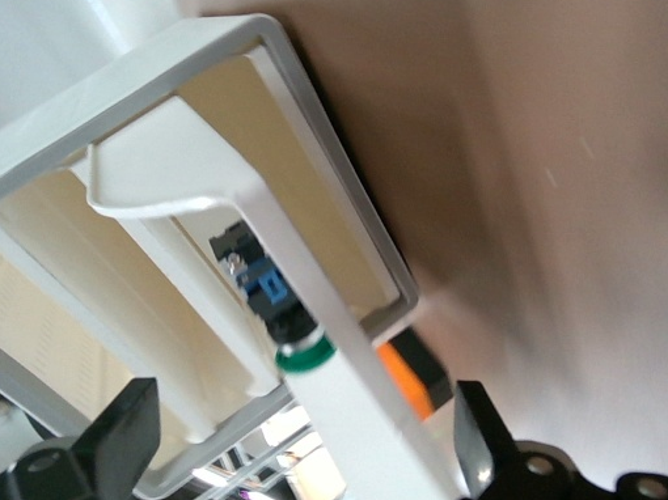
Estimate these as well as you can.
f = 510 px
Robot, is the button at pixel column 270, row 296 under 4.7 centimetres from your finger tips? Nope
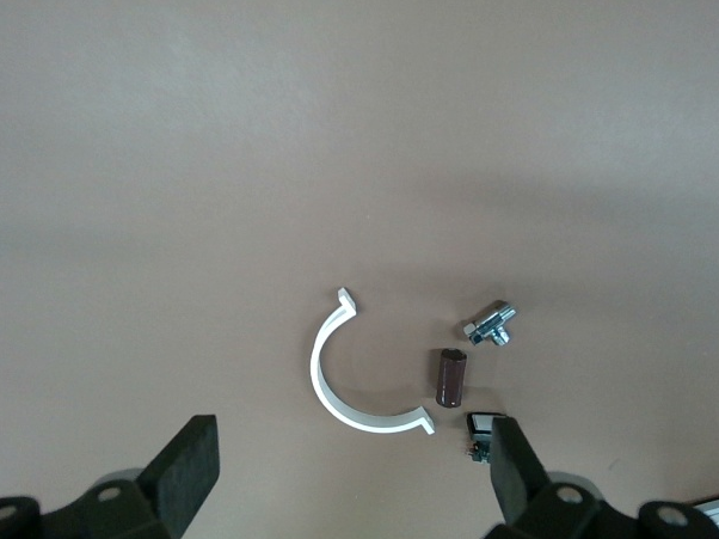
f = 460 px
Robot, is the small black switch at pixel column 480, row 426 under 17 centimetres from your finger tips? Nope
